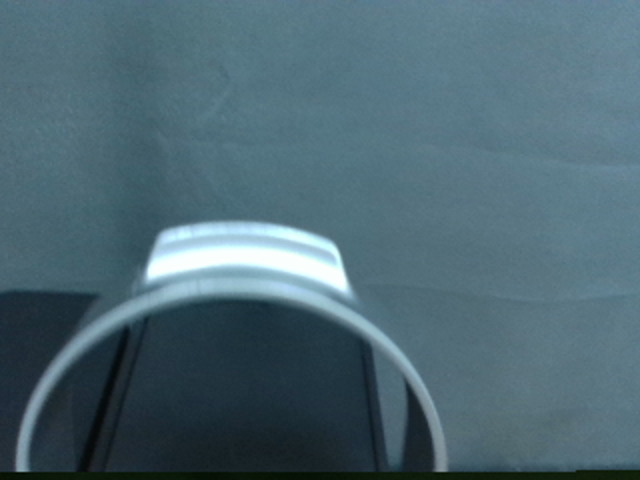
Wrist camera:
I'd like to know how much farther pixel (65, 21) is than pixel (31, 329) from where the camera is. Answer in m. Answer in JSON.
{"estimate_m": 0.097}
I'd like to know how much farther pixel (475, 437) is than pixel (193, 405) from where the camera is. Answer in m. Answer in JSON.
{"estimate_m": 0.331}
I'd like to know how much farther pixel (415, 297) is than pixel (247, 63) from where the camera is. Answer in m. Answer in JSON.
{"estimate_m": 0.116}
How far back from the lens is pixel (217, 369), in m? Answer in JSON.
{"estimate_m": 0.287}
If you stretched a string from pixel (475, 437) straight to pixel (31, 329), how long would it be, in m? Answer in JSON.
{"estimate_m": 0.443}
